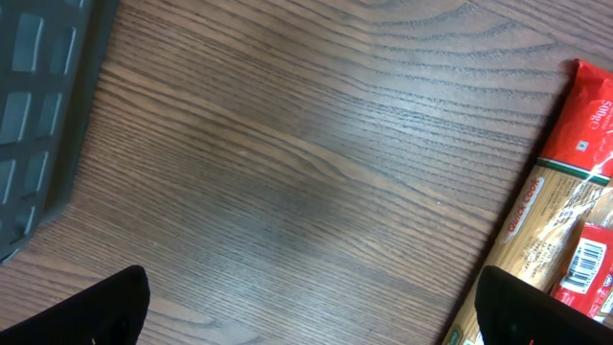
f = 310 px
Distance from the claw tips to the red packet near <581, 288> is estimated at 19.6 cm.
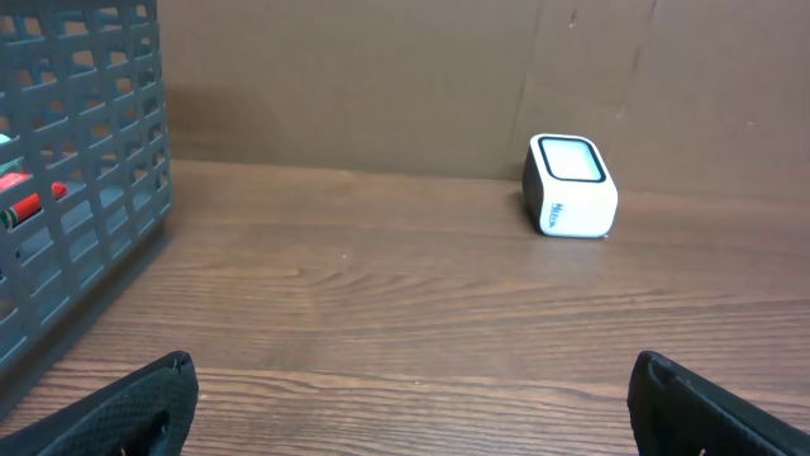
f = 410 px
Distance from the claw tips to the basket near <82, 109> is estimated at 31.5 cm.
